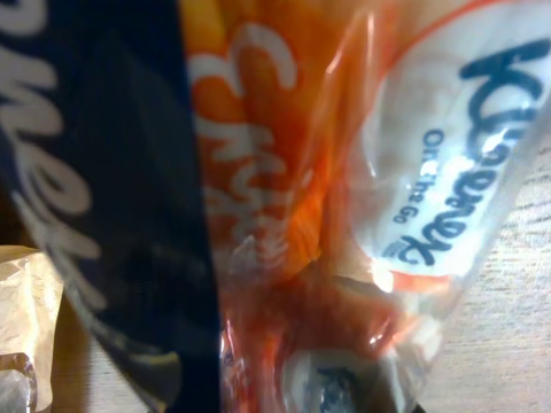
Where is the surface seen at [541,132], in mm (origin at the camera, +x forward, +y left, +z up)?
(103, -77, 22)

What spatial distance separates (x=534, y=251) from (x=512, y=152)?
4.2 centimetres

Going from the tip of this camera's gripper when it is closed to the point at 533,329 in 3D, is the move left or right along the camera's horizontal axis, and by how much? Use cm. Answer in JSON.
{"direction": "right", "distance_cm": 10.0}

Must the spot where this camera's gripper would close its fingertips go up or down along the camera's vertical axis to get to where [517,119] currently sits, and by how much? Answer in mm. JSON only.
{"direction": "up", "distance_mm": 59}

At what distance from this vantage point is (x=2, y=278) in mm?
99

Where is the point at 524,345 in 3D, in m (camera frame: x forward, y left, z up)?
(0.148, -0.104, -0.058)

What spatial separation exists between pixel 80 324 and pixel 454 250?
0.138m

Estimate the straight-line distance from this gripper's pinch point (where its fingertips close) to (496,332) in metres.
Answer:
0.099

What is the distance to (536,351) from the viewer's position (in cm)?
15.0

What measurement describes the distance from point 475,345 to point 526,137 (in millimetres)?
90

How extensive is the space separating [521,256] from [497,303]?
0.023 m

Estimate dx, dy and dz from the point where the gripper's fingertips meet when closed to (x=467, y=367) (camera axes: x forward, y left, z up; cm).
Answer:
(6.1, -7.8, -3.6)

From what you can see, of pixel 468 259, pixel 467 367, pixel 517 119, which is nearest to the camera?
pixel 517 119

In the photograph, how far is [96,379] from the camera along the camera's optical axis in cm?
15.9

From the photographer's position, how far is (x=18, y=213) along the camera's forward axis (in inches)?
4.68

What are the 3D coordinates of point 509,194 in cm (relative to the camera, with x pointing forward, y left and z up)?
(11.4, -7.4, 0.4)

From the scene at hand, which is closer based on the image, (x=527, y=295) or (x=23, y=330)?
(x=23, y=330)

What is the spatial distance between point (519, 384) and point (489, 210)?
101mm

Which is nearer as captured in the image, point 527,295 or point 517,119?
point 517,119

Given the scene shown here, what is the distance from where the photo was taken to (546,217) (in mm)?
117

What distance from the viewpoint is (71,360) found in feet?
0.501

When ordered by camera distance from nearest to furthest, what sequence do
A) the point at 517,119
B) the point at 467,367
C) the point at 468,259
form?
the point at 517,119
the point at 468,259
the point at 467,367

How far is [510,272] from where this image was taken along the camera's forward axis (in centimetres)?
12.9

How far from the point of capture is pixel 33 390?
0.432ft

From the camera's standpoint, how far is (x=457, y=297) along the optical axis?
0.135 metres
